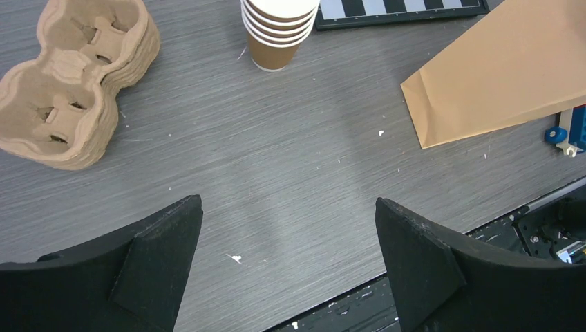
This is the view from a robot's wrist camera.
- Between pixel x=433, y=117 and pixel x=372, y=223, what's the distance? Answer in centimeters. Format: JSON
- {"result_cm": 18}
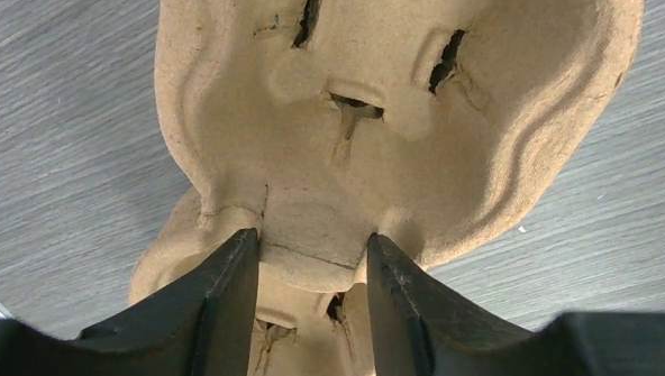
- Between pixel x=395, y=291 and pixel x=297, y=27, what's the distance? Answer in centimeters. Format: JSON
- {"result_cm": 9}
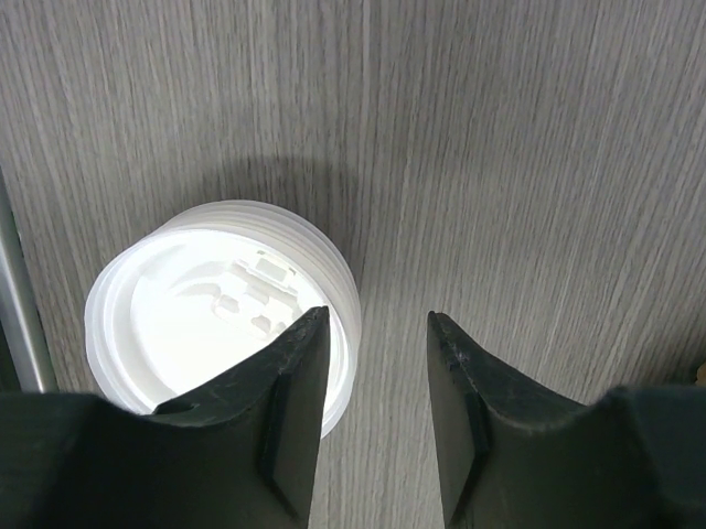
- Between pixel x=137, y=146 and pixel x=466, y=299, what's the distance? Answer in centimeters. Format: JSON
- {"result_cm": 15}
